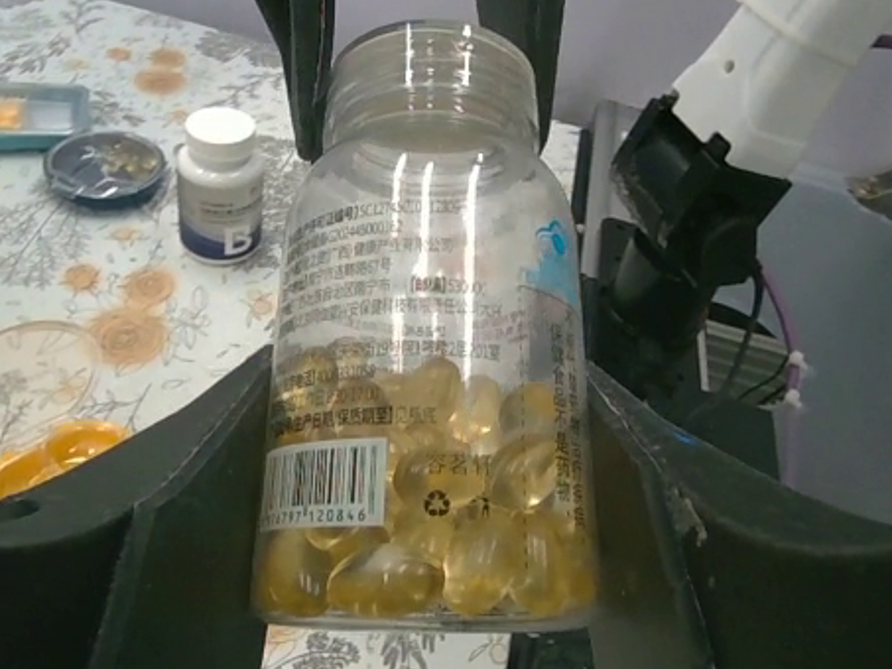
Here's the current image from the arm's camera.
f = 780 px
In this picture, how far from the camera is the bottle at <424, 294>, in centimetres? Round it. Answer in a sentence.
The distance between the camera and the bottle at <424, 294> comes out to 10 cm.
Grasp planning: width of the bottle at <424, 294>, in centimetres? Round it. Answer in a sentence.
The bottle at <424, 294> has a width of 5 cm.
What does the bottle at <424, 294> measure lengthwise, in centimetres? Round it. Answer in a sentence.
The real-world length of the bottle at <424, 294> comes to approximately 8 cm.
